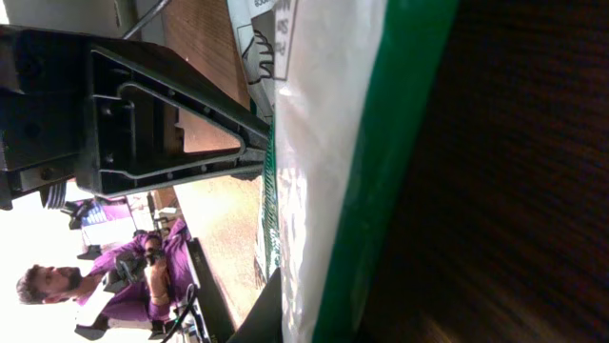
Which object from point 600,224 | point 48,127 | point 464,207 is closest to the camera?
point 600,224

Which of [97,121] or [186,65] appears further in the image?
[186,65]

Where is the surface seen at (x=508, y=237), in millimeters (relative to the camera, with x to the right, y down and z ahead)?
(41, 13, 61)

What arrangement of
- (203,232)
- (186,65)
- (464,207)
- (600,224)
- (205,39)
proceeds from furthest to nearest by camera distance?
(203,232)
(205,39)
(186,65)
(464,207)
(600,224)

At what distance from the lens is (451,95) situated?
0.215 feet

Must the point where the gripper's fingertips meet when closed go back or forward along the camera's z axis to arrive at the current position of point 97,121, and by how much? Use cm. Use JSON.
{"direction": "forward", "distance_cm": 2.9}

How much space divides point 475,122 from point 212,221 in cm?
32.5

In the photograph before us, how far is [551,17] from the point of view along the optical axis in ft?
0.158

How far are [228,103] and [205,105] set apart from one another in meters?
0.010

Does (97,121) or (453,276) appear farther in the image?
(97,121)

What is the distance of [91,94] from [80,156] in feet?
0.107

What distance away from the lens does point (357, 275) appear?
0.070 m

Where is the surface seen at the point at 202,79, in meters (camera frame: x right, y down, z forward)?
(-0.047, -0.043, 0.145)

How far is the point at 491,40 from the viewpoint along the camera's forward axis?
56 millimetres

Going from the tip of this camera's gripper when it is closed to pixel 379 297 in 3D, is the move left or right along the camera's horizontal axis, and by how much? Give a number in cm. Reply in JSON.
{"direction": "right", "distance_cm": 2.6}

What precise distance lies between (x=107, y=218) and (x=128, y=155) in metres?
2.650

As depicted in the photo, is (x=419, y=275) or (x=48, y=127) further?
(x=48, y=127)

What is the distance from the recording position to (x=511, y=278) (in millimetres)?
62

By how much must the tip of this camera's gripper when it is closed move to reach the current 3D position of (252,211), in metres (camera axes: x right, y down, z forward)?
(-0.033, -0.008, 0.112)

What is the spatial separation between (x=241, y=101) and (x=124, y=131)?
69 mm

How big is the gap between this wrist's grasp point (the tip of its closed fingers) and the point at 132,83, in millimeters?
99

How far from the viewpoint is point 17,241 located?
2.009 metres

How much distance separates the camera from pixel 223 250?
1.095ft

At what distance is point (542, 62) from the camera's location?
0.165ft

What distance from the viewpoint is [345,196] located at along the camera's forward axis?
0.065m

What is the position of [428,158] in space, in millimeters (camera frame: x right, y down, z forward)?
(30, -3, 74)

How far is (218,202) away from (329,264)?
0.819 ft
